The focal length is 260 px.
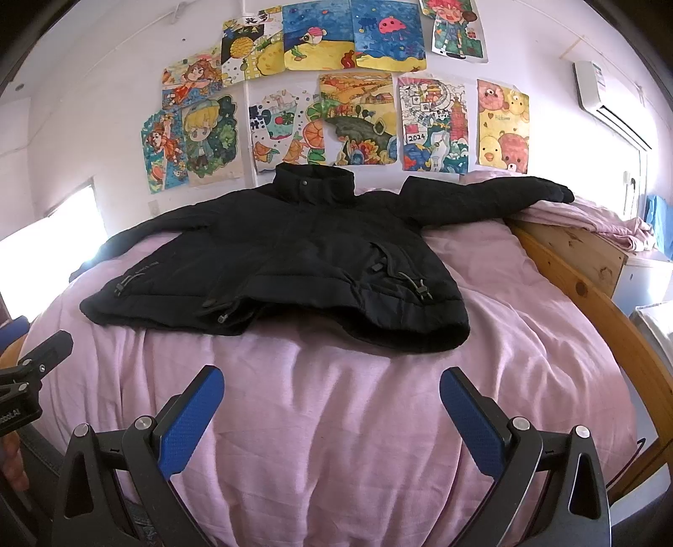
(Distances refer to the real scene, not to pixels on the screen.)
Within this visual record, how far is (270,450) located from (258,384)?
6.2 cm

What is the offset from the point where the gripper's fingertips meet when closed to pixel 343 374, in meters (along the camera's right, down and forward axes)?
(0.009, 0.038, 0.091)

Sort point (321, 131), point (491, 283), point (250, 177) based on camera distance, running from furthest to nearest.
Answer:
point (250, 177)
point (321, 131)
point (491, 283)

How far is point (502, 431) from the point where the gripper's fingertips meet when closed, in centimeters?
8.8

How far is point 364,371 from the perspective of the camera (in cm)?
22.2

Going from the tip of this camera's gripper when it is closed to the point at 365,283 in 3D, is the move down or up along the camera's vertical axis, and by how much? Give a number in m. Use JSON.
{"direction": "up", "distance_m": 0.043}

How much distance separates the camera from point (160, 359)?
0.223 meters

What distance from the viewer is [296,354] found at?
0.244 m

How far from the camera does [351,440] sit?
0.173 meters

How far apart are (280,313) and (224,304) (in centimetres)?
6.5

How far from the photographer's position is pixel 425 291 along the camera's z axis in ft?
0.776

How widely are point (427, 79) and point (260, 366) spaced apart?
101.0cm

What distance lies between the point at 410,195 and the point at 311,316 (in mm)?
465

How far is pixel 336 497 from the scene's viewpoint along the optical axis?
0.142 meters

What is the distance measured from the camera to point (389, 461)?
0.158m

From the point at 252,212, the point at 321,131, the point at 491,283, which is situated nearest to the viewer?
the point at 491,283

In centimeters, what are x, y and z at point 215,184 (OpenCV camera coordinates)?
(-46.7, -42.2, 89.2)

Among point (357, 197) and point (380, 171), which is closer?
point (357, 197)

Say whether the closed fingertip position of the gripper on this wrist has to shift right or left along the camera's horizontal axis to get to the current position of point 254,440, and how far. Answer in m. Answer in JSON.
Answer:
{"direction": "left", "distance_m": 0.063}

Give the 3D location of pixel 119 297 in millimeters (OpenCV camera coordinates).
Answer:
(-289, 10, 263)

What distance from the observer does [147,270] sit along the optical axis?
11.39 inches

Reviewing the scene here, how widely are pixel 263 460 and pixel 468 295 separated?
275 mm

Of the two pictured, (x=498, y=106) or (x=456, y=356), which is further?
(x=498, y=106)

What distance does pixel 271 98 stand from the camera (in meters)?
0.718

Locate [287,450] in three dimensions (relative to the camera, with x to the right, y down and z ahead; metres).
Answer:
(-0.034, 0.123, 0.169)

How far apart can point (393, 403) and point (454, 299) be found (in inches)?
4.49

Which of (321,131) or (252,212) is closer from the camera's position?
(252,212)
